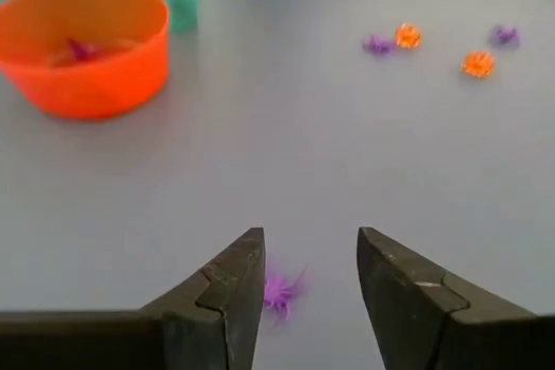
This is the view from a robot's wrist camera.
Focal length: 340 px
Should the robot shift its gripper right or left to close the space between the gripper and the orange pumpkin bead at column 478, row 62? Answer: Right.
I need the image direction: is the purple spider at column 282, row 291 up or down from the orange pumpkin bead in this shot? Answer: Down.
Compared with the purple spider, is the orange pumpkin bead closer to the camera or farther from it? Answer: Farther.
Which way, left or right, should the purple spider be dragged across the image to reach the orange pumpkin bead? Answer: Right.
